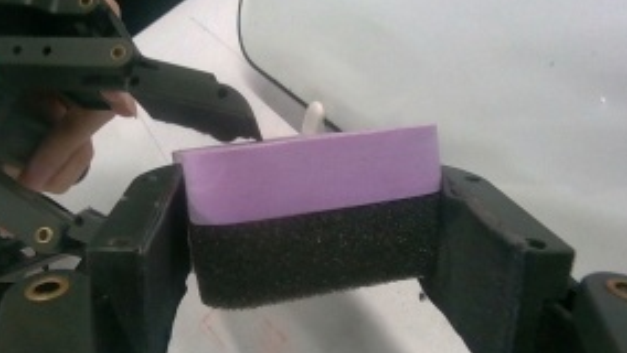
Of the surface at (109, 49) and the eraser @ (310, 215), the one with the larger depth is the surface at (109, 49).
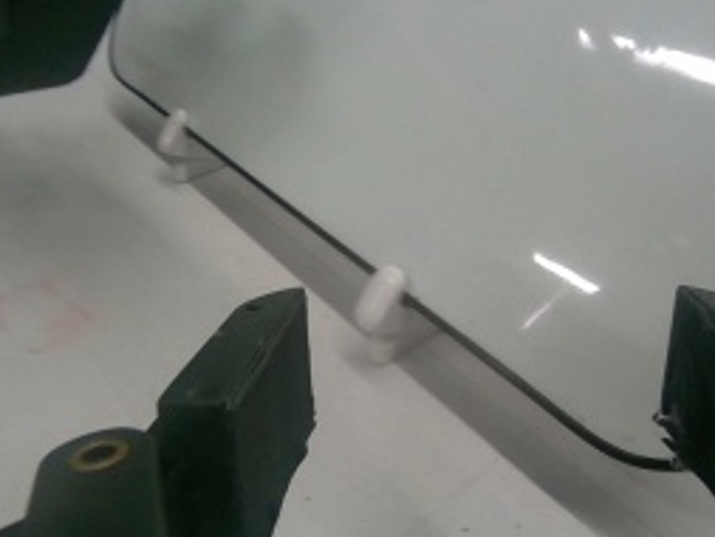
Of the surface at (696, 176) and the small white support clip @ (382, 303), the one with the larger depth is the small white support clip @ (382, 303).
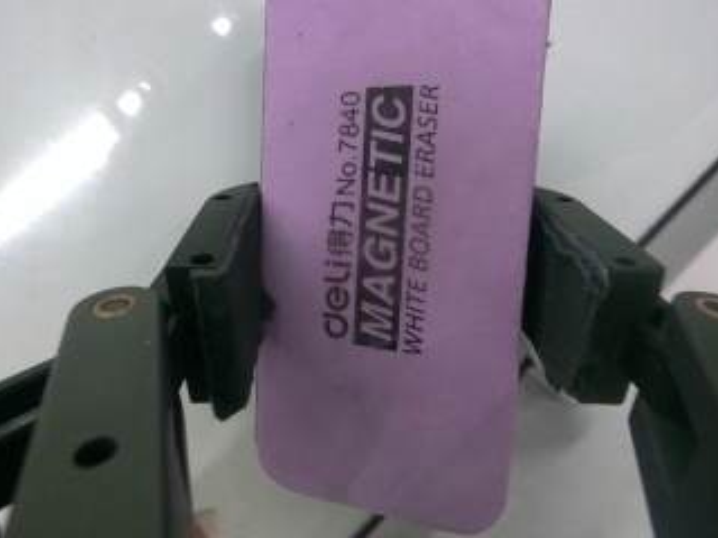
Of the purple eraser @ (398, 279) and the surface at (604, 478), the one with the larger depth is the surface at (604, 478).
